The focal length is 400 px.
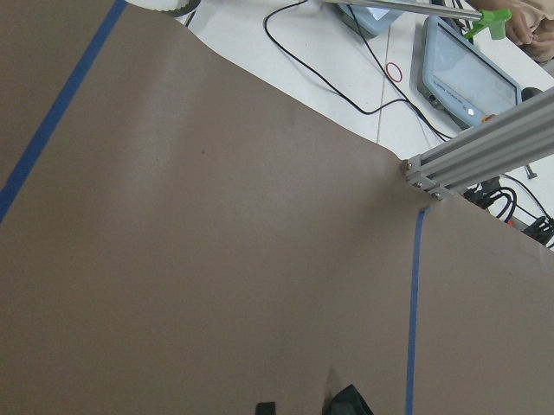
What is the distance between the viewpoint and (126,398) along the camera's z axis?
0.282m

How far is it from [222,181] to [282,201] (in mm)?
66

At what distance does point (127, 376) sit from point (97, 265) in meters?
0.083

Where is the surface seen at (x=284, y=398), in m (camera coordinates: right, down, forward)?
(0.006, 0.159, 0.340)

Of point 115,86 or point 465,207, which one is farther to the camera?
point 465,207

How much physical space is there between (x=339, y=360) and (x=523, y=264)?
37.2 centimetres

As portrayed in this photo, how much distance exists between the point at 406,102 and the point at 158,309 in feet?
2.007

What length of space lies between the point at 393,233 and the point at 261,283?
0.610 ft

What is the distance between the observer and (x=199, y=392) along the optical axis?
0.307 metres

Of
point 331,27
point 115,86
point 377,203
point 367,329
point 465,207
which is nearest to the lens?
point 115,86

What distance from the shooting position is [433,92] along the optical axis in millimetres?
761

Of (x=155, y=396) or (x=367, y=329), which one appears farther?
(x=367, y=329)

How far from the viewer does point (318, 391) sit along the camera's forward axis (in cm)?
35.7

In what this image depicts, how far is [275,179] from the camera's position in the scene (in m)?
0.406

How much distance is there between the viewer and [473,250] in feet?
1.753

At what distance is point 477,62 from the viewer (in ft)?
2.876

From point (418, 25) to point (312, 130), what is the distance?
0.570 meters

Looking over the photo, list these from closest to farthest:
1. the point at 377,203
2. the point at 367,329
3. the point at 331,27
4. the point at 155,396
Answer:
the point at 155,396 < the point at 367,329 < the point at 377,203 < the point at 331,27

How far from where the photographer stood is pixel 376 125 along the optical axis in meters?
0.682

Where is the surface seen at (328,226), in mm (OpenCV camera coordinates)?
(53, 18, 422)

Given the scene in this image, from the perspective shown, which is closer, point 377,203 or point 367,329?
point 367,329

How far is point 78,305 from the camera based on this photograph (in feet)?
0.933

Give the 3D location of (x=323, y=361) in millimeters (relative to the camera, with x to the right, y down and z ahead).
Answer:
(42, 139, 368)
